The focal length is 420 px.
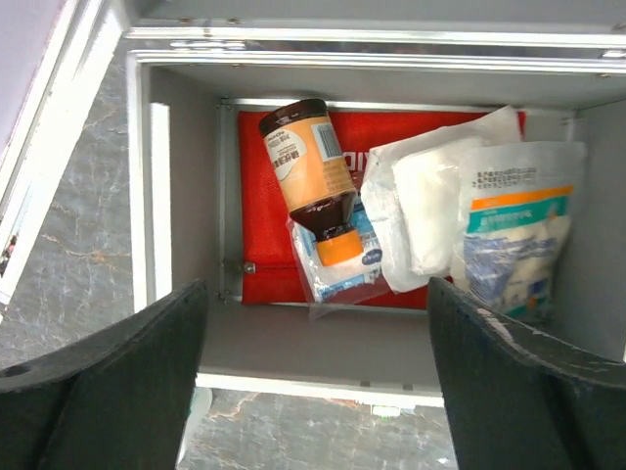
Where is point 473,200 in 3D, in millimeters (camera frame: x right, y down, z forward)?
(89, -19, 233)

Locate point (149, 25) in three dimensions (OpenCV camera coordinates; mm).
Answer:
(-71, -90, 183)

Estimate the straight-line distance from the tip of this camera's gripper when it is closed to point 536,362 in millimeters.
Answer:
83

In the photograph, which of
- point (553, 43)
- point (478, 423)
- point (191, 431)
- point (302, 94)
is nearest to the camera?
point (478, 423)

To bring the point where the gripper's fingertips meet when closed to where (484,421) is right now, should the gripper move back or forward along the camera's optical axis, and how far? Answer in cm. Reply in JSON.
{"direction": "back", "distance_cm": 5.4}

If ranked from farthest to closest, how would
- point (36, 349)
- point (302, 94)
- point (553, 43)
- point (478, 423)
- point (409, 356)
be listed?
point (36, 349), point (302, 94), point (409, 356), point (553, 43), point (478, 423)

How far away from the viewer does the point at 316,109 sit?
25.1cm

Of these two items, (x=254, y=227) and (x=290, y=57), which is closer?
(x=290, y=57)

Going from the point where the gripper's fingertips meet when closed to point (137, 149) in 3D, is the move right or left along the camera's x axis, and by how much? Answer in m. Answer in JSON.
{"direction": "left", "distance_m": 0.082}

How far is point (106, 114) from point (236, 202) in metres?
0.118

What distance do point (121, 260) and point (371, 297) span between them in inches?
7.71

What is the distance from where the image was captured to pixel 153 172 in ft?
0.673

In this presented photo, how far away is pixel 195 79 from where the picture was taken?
234 mm

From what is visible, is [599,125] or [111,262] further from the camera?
[111,262]

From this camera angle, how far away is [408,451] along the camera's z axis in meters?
0.335

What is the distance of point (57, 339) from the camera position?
35.2 centimetres

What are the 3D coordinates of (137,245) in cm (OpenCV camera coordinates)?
(-8.4, 0.5, 20.4)

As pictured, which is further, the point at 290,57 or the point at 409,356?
the point at 409,356

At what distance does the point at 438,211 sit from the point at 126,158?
23.0 centimetres

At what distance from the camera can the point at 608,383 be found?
6.0 centimetres

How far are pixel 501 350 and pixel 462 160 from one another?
0.164 meters

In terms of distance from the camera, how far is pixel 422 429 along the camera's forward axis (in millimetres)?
331

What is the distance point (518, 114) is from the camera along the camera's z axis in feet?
0.899

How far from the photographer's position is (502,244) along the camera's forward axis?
0.246m

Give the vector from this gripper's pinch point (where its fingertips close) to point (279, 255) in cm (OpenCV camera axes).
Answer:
(-2.5, -0.5, 14.7)

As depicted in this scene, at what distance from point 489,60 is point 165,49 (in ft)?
0.455

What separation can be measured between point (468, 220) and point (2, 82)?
1.206ft
